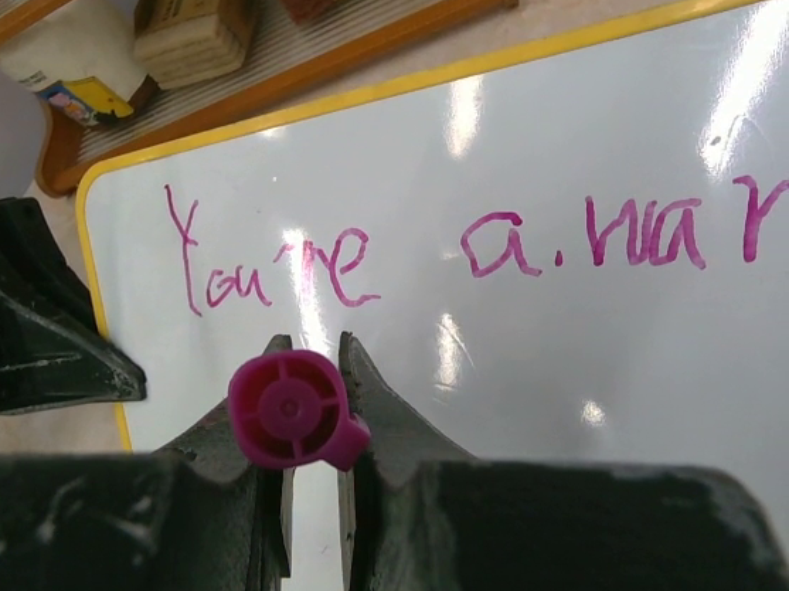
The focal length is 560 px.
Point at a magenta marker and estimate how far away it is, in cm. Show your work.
Pixel: (291, 413)
Edges: (228, 408), (350, 410)
Size in pixels = sqrt((350 - 228)^2 + (410 - 408)^2) = 122 px
Physical size ≈ 1.7 cm
Depth = focal length * physical size / size in pixels = 560 * 1.7 / 122 = 7.8 cm
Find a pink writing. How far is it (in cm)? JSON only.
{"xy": [262, 291], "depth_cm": 22.6}
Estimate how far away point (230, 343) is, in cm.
23.9
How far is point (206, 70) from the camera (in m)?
0.525
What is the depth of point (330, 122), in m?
0.200
